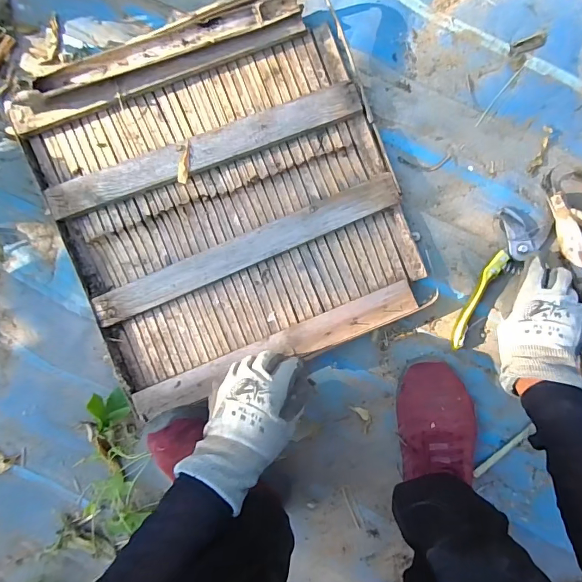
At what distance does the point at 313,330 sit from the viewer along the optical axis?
487 millimetres

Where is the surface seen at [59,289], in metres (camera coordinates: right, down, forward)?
(-0.303, -0.002, 0.560)

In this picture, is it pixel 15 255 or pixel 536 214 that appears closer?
pixel 536 214

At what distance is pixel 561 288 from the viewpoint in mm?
410

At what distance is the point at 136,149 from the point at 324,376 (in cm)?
37.1

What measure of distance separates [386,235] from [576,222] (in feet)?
0.707

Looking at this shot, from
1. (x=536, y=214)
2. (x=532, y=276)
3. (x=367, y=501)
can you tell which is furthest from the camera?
(x=367, y=501)

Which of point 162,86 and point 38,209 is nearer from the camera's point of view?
point 162,86

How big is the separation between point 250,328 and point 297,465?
20.3 cm

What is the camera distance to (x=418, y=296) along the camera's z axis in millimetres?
494

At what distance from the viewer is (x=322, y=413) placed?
1.786 feet

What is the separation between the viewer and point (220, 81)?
1.633 feet

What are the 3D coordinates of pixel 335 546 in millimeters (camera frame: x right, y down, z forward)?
(63, 353, 559)

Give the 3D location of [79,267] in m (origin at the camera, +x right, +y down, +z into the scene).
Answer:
(-0.262, -0.029, 0.530)

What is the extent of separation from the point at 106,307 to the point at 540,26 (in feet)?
2.033

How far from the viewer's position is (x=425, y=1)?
481 millimetres

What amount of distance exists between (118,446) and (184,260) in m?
0.273

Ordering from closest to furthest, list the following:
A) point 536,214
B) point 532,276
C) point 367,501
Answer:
point 532,276 → point 536,214 → point 367,501

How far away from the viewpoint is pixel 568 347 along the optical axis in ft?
1.281

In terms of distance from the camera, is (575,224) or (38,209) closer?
(575,224)

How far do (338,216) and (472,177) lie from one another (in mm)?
175

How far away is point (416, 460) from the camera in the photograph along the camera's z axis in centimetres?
46.6

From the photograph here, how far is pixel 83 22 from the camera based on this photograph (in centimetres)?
53.5
